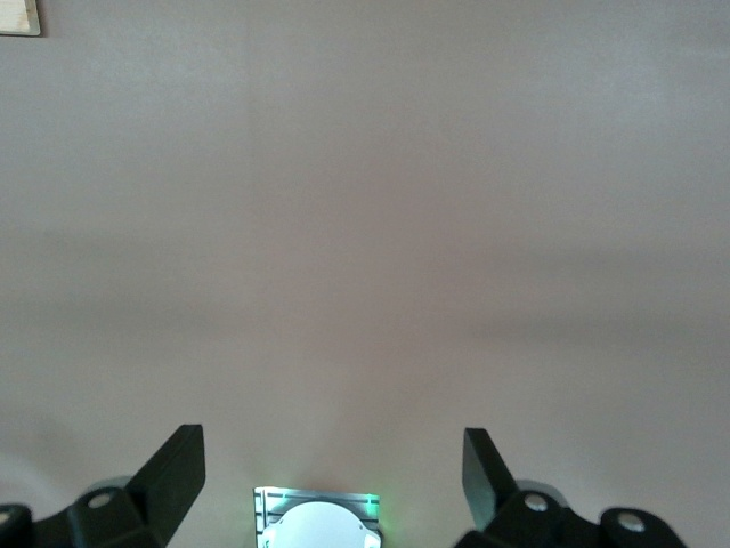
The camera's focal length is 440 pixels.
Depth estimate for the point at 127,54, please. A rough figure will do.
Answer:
~50 cm.
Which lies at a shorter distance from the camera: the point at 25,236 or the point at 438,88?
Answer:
The point at 438,88.
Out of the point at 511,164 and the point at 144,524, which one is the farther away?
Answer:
The point at 511,164.
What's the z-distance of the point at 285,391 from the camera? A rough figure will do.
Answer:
~63 cm.
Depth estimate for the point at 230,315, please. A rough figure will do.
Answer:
~60 cm.
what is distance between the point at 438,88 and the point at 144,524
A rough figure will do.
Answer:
~50 cm.
